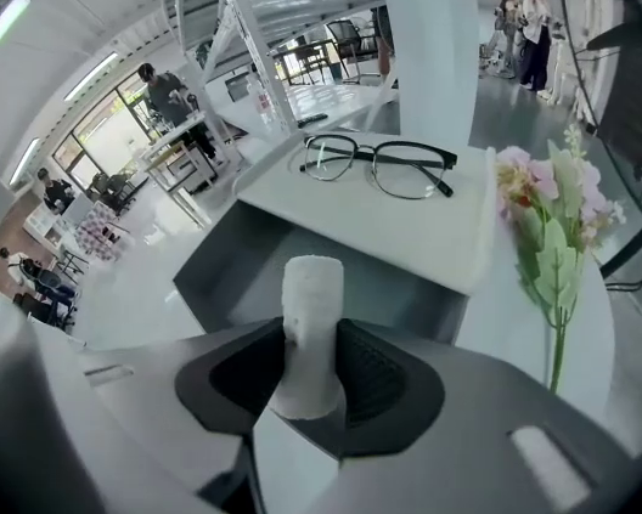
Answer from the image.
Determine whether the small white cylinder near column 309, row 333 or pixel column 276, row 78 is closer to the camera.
small white cylinder near column 309, row 333
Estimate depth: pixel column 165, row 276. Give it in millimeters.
1456
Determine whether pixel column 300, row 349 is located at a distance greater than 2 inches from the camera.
Yep.
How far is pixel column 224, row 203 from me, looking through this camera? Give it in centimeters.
163.8
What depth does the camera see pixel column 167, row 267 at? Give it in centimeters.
150.4
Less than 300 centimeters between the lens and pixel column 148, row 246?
Yep.
